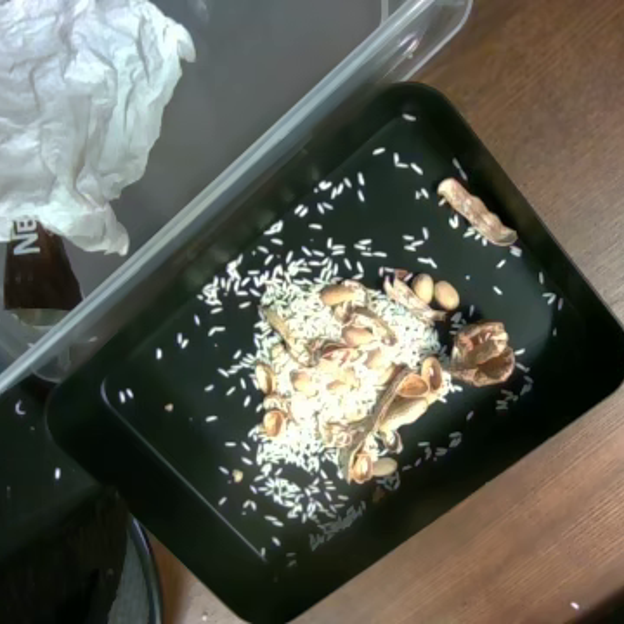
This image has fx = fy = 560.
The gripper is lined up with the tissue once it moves 6.2 inches left and 2.4 inches up.
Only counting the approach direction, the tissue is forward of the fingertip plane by 7.3 inches.
